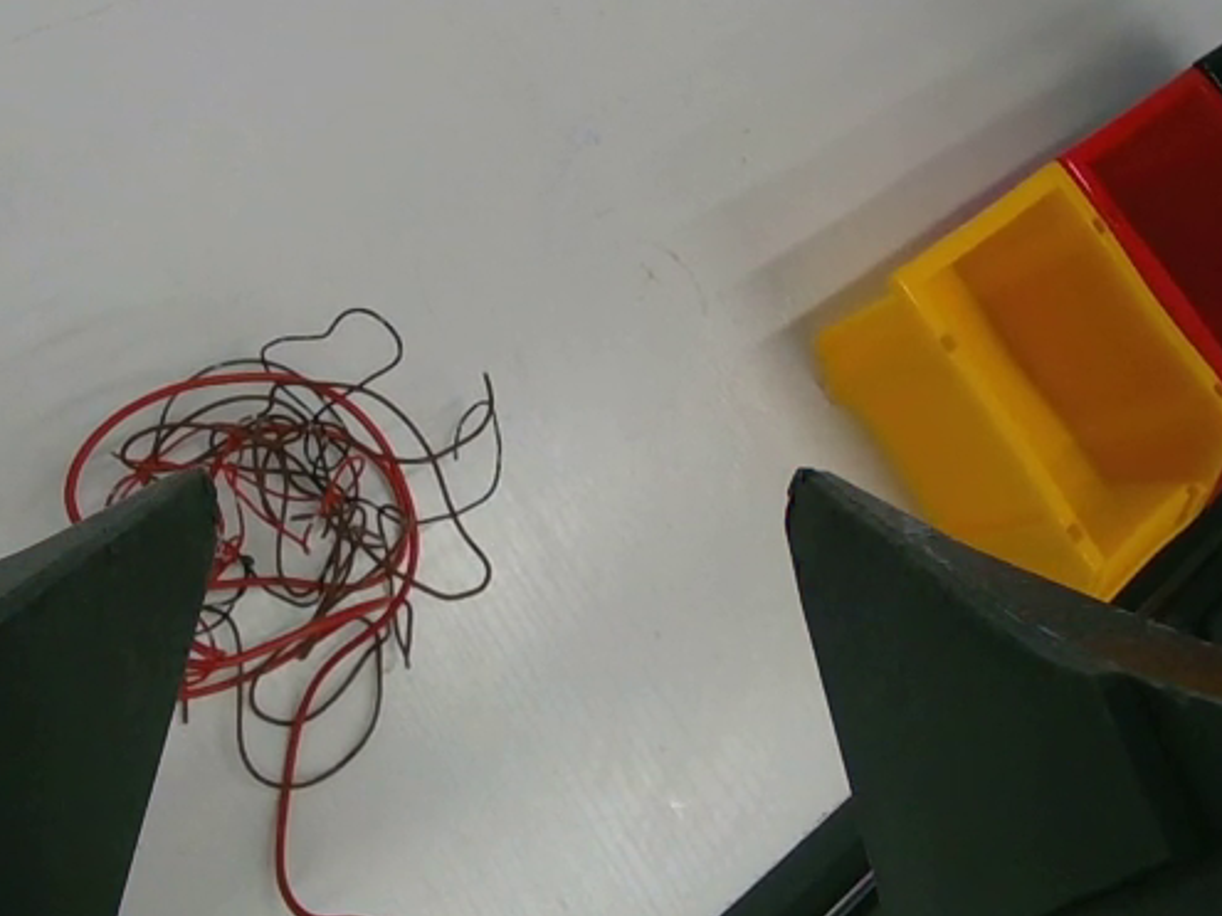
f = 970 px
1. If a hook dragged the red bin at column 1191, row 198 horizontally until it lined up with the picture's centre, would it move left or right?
left
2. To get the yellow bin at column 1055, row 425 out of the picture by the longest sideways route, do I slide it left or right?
left
